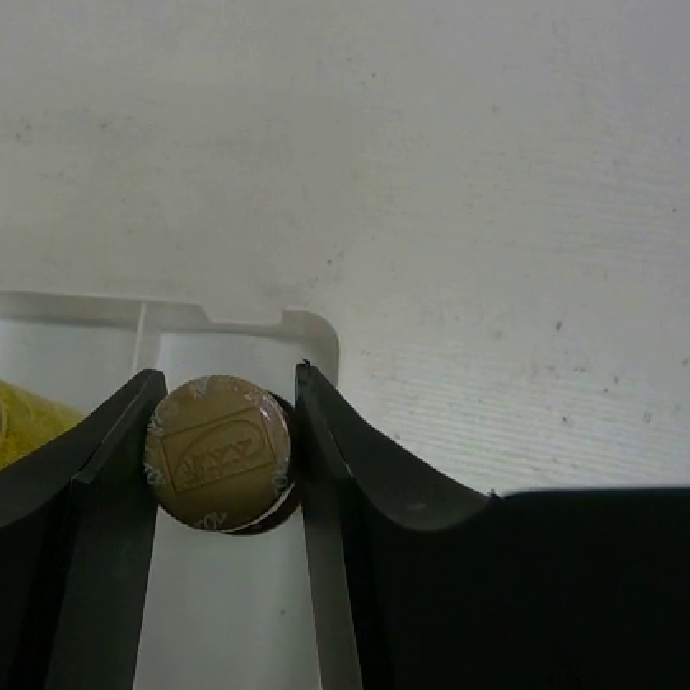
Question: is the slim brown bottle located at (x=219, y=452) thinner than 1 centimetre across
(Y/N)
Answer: N

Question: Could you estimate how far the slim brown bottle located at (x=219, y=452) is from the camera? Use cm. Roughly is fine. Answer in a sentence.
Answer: Along the camera's viewing axis, the slim brown bottle located at (x=219, y=452) is 11 centimetres out.

